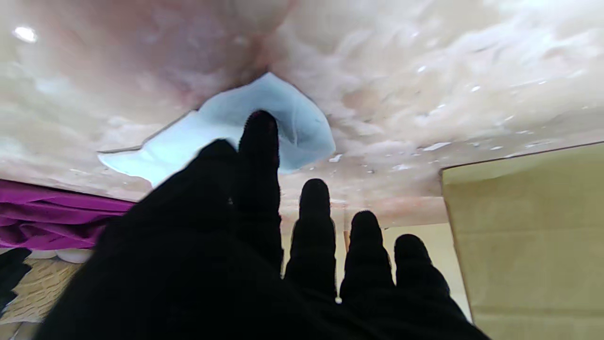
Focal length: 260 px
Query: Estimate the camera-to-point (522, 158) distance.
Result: 18.5 centimeters
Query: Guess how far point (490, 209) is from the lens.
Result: 19.5 centimeters
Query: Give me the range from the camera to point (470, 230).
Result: 19.9 centimeters
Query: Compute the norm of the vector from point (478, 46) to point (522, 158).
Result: 13.3 centimeters
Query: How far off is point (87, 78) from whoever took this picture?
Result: 10.6 centimeters
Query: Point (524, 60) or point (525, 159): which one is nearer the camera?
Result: Point (524, 60)
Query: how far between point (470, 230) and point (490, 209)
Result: 2.2 centimeters
